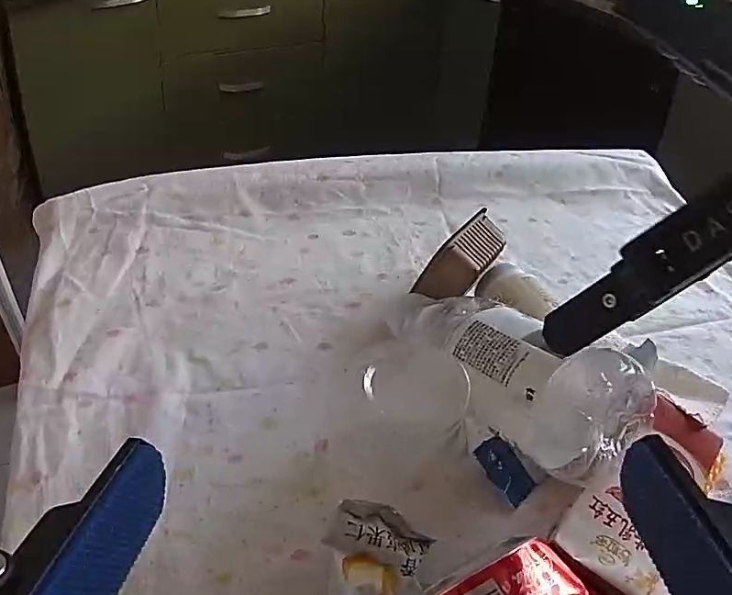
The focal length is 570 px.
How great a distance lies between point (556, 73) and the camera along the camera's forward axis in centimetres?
124.4

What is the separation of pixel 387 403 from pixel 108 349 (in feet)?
0.60

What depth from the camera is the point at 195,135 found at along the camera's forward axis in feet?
5.01

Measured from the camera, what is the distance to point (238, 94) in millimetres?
1503

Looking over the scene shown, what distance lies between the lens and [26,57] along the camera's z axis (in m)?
1.17

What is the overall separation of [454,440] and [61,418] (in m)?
0.23

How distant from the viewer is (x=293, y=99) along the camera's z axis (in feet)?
5.20

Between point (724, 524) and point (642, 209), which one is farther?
point (642, 209)

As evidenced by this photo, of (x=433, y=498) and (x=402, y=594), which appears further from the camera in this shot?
(x=433, y=498)

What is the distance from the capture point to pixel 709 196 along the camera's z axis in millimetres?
145

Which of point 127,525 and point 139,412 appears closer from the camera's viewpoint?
point 127,525

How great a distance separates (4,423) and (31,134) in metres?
0.77

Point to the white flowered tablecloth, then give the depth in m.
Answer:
[208, 330], 0.363 m

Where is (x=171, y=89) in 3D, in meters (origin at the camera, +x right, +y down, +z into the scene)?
(-0.537, -0.566, 1.411)

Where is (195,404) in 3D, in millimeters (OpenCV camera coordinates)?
(-100, 62, 316)

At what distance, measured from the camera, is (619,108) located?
1.10 metres

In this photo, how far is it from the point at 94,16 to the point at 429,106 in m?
1.08

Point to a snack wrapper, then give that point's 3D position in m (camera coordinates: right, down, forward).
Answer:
(373, 568), at (0.003, 0.117, 0.224)

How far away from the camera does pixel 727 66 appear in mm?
146
